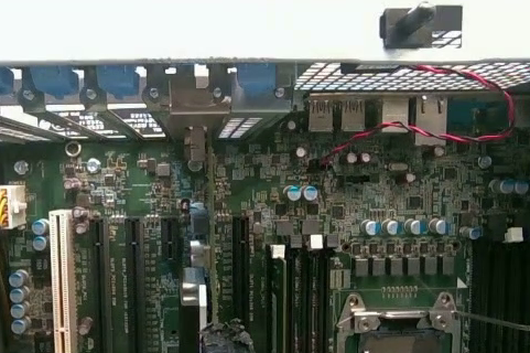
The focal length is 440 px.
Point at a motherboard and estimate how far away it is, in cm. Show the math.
Location: (333, 260)
Edge pixels: (10, 247), (471, 261)
Span in pixels = √((471 − 10)² + (261 − 247)²) = 461 px
Physical span ≈ 27.3 cm
Distance = focal length × physical span ÷ span in pixels = 440 × 27.3 ÷ 461 = 26.1 cm
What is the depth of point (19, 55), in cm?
10.1
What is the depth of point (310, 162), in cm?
24.9
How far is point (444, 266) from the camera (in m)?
0.255
